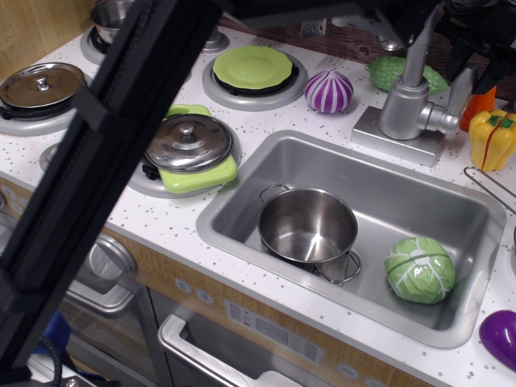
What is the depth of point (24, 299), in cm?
17.8
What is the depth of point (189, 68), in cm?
17.0
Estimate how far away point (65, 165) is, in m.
0.171
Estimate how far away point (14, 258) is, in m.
0.180
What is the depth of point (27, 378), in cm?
19.9
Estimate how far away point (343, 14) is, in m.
0.143
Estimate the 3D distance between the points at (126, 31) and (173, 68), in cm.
1.9
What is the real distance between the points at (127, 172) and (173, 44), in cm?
4.9
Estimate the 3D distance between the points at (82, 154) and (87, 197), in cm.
1.5
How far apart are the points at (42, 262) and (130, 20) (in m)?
0.089
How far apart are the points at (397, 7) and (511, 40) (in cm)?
30.8
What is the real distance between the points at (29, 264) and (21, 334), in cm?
3.2
